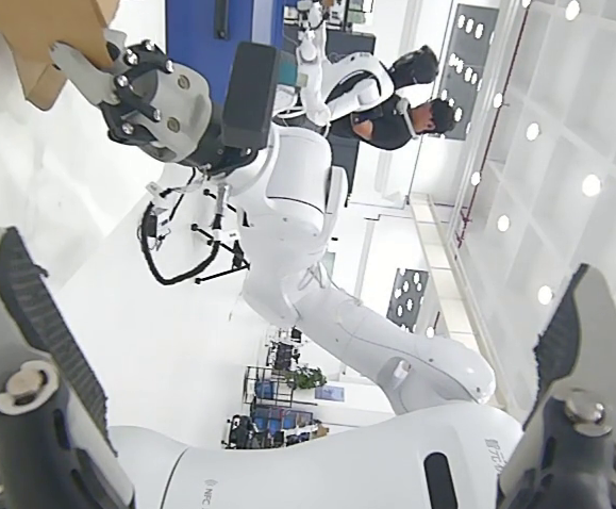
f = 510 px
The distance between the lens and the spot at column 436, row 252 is 7.66 metres.
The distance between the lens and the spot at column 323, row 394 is 6.80 metres.
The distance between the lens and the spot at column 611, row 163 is 5.16 metres.
